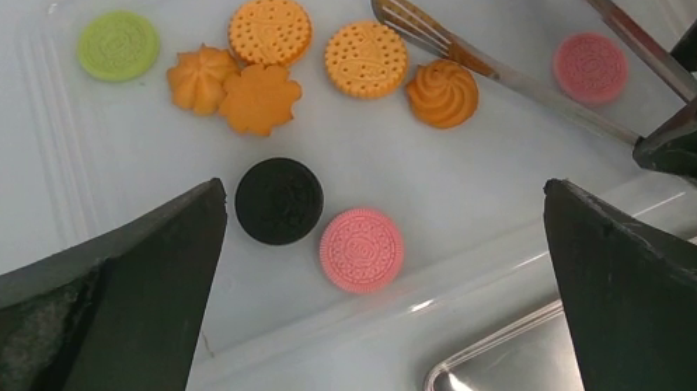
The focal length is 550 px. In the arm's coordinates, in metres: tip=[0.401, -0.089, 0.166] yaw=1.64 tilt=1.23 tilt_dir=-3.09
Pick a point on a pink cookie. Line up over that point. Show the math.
Pink cookie: at (361, 252)
Where the gripper would land: (378, 260)
Error right in the picture ~ -0.009 m
Error up in the picture ~ 0.004 m
Picture right, in the arm's axes = (cos(yaw), sin(yaw)) = (cos(1.64), sin(1.64)) = (-0.069, 0.998)
Picture up, in the arm's axes = (-sin(yaw), cos(yaw)) = (-0.998, -0.069)
Move = error right * picture right + error up * picture up = -0.009 * (-0.069, 0.998) + 0.004 * (-0.998, -0.069) = (-0.003, -0.009) m
Target = tip + move = (0.401, -0.089) + (-0.003, -0.009) = (0.398, -0.098) m
Distance to move = sqrt((-0.003)**2 + (-0.009)**2) = 0.009 m
Lined up before the move (within 0.02 m)? 0.009 < 0.02, so yes
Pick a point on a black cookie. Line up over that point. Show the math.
Black cookie: at (279, 198)
Where the gripper would land: (378, 260)
Error right in the picture ~ -0.052 m
Error up in the picture ~ 0.031 m
Picture right, in the arm's axes = (cos(yaw), sin(yaw)) = (cos(1.64), sin(1.64)) = (-0.069, 0.998)
Picture up, in the arm's axes = (-sin(yaw), cos(yaw)) = (-0.998, -0.069)
Move = error right * picture right + error up * picture up = -0.052 * (-0.069, 0.998) + 0.031 * (-0.998, -0.069) = (-0.027, -0.054) m
Target = tip + move = (0.401, -0.089) + (-0.027, -0.054) = (0.374, -0.143) m
Distance to move = sqrt((-0.027)**2 + (-0.054)**2) = 0.060 m
Lined up before the move (within 0.02 m)? 0.060 >= 0.02, so no
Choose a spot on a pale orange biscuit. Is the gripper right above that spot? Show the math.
Pale orange biscuit: at (366, 58)
Where the gripper would land: (378, 260)
Error right in the picture ~ -0.006 m
Error up in the picture ~ 0.113 m
Picture right, in the arm's axes = (cos(yaw), sin(yaw)) = (cos(1.64), sin(1.64)) = (-0.069, 0.998)
Picture up, in the arm's axes = (-sin(yaw), cos(yaw)) = (-0.998, -0.069)
Move = error right * picture right + error up * picture up = -0.006 * (-0.069, 0.998) + 0.113 * (-0.998, -0.069) = (-0.112, -0.014) m
Target = tip + move = (0.401, -0.089) + (-0.112, -0.014) = (0.289, -0.103) m
Distance to move = sqrt((-0.112)**2 + (-0.014)**2) = 0.113 m
Lined up (within 0.02 m)? 0.113 >= 0.02, so no
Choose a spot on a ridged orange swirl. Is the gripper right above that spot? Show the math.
Ridged orange swirl: at (442, 91)
Where the gripper would land: (378, 260)
Error right in the picture ~ 0.036 m
Error up in the picture ~ 0.092 m
Picture right, in the arm's axes = (cos(yaw), sin(yaw)) = (cos(1.64), sin(1.64)) = (-0.069, 0.998)
Picture up, in the arm's axes = (-sin(yaw), cos(yaw)) = (-0.998, -0.069)
Move = error right * picture right + error up * picture up = 0.036 * (-0.069, 0.998) + 0.092 * (-0.998, -0.069) = (-0.094, 0.030) m
Target = tip + move = (0.401, -0.089) + (-0.094, 0.030) = (0.307, -0.059) m
Distance to move = sqrt((-0.094)**2 + 0.030**2) = 0.099 m
Lined up (within 0.02 m)? 0.099 >= 0.02, so no
